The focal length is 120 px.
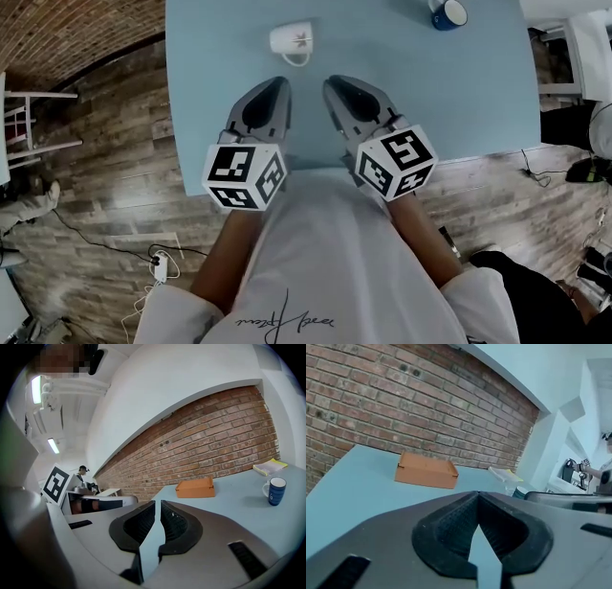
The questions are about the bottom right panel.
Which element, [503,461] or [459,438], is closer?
[459,438]

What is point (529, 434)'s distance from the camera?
0.924 meters

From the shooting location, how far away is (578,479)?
1846mm

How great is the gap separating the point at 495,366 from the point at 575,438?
1.800 metres

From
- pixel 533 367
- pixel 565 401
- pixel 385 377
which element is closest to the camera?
pixel 385 377

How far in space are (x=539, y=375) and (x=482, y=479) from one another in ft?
2.711

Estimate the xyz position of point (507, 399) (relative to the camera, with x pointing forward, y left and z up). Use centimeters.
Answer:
(67.5, -34.0, 46.3)

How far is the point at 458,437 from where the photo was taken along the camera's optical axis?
687 mm

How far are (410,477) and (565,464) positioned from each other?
95.08 inches

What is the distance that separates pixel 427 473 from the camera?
44.4 cm

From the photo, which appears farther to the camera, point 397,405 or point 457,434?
point 457,434

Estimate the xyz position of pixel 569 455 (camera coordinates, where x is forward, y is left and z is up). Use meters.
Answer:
(1.657, -2.105, 0.096)

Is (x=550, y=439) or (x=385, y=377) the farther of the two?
(x=550, y=439)

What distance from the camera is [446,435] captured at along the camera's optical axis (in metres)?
0.655

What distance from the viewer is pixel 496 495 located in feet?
0.363

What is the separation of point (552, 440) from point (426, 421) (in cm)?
102.9

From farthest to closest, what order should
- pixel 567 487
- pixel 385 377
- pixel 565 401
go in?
pixel 567 487 > pixel 565 401 > pixel 385 377

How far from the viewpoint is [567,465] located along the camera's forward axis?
1.605 meters

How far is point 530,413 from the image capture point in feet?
2.673

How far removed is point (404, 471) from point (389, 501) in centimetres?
11.7

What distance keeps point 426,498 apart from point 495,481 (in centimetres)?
46.7

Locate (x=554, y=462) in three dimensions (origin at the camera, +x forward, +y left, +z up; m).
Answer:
(0.967, -0.964, -0.003)

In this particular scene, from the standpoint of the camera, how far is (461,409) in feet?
1.996
